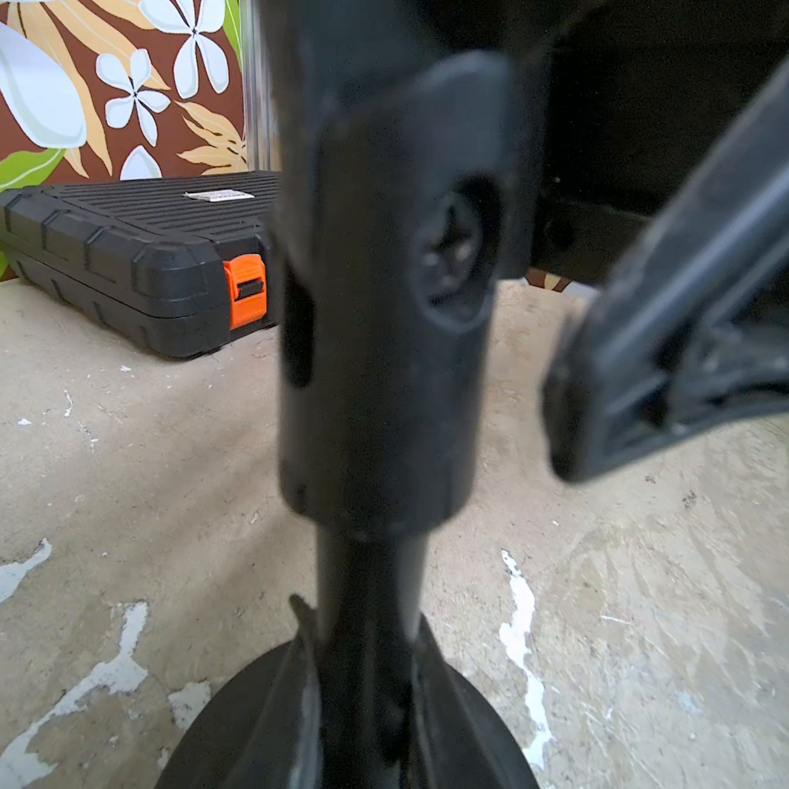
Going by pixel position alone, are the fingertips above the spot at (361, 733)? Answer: yes
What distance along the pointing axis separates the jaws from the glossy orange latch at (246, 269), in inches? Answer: 11.0
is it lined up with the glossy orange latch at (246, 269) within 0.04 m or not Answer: no
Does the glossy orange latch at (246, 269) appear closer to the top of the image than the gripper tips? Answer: yes
